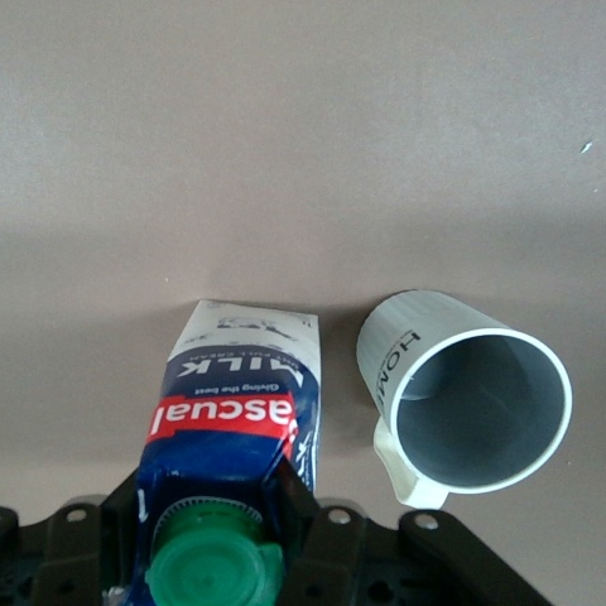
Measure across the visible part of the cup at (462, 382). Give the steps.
Physical size ≈ 10.8 cm
Edges: (433, 292), (496, 489)
Size in pixels = √((496 − 433)² + (489 − 292)²) = 207 px
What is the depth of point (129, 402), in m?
0.326
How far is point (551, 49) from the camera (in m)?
0.272
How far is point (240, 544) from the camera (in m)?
0.113
